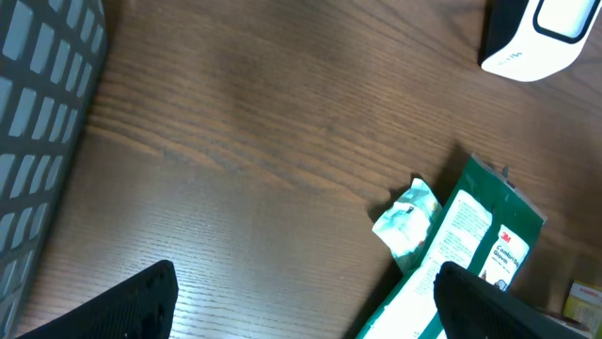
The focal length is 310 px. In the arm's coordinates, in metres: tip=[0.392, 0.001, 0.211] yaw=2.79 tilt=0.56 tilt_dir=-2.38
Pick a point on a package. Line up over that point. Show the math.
Package: at (483, 235)
Spot straight below the gripper: (242, 210)
Offset right in the picture ≈ 0.252 m
Offset up in the picture ≈ -0.027 m
Picture right, in the arm's axes = (cos(yaw), sin(yaw)) = (cos(2.79), sin(2.79)) = (-0.939, 0.344)
Picture up, in the arm's axes = (-sin(yaw), cos(yaw)) = (-0.344, -0.939)
Move = offset right × picture right + offset up × picture up = 0.252 × (-0.939, 0.344) + (-0.027) × (-0.344, -0.939) = (-0.227, 0.112) m
Target = tip + move = (0.392, 0.001) + (-0.227, 0.112) = (0.165, 0.113) m
Distance to move = √((-0.227)² + 0.112²) = 0.253 m
Lined up already (within 0.02 m)? 0.253 ≥ 0.02, so no
